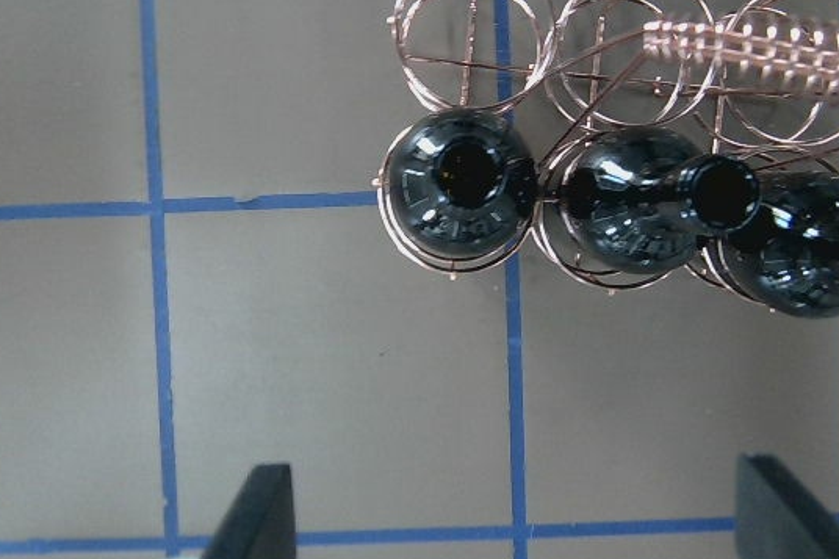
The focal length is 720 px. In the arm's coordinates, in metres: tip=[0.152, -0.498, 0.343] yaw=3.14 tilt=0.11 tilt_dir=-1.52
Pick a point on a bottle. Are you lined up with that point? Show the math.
Bottle: at (819, 249)
Where the gripper would land: (478, 301)
Offset right in the picture ≈ 0.145 m
Offset up in the picture ≈ 0.040 m
Picture right, in the arm's axes = (cos(yaw), sin(yaw)) = (cos(3.14), sin(3.14)) = (-1.000, 0.002)
Picture up, in the arm's axes = (-sin(yaw), cos(yaw)) = (-0.002, -1.000)
Move = offset right × picture right + offset up × picture up = 0.145 × (-1.000, 0.002) + 0.040 × (-0.002, -1.000) = (-0.145, -0.040) m
Target = tip + move = (0.152, -0.498) + (-0.145, -0.040) = (0.007, -0.538) m
Distance to move = √((-0.145)² + (-0.040)²) = 0.150 m
Lined up (within 0.02 m)? 0.150 ≥ 0.02, so no
